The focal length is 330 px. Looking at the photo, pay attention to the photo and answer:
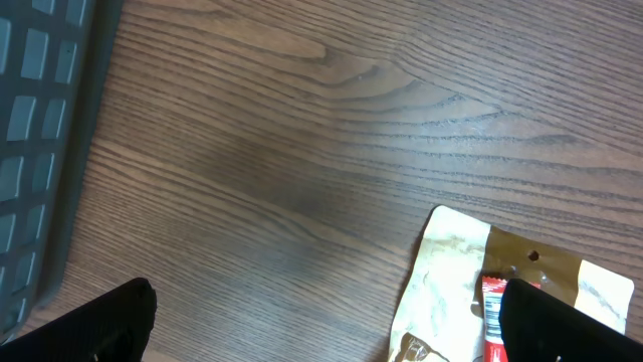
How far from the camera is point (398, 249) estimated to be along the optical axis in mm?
249

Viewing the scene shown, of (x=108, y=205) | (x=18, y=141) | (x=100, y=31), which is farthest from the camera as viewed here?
(x=108, y=205)

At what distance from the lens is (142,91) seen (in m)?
0.250

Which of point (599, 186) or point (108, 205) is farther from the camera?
point (108, 205)

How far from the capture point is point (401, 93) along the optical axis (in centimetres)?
23.4

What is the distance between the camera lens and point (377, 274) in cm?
25.3

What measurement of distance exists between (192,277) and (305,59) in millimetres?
195

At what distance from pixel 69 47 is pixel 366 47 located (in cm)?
21.0

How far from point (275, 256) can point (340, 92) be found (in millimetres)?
136

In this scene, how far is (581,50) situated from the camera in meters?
0.220

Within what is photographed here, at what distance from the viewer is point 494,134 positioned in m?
0.232

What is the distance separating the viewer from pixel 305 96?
240 millimetres

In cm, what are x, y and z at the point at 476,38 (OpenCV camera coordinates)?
(10.6, -9.9, 22.4)

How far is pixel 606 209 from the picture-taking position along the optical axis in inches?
9.14

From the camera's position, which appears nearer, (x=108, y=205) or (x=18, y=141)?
(x=18, y=141)

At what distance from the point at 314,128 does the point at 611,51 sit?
208 mm

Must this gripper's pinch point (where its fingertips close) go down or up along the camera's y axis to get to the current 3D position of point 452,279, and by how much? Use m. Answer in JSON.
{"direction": "down", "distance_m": 0.039}

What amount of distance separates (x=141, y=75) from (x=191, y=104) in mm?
45

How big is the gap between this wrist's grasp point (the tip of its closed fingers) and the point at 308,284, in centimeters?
17.1

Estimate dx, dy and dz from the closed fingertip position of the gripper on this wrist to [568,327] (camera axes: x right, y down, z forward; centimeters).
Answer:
(5.3, -0.3, -2.6)

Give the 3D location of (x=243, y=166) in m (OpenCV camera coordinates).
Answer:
(-0.061, -0.012, 0.251)

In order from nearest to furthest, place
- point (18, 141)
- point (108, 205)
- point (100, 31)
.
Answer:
point (18, 141) → point (100, 31) → point (108, 205)

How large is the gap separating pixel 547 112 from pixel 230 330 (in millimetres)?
295

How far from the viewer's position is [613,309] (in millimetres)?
235

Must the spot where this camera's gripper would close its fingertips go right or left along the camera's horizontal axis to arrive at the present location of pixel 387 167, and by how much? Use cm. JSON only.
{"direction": "right", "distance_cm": 4.8}

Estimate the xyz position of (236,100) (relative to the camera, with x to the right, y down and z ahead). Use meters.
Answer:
(-0.065, -0.061, 0.245)

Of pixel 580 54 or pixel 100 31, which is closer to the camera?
pixel 580 54
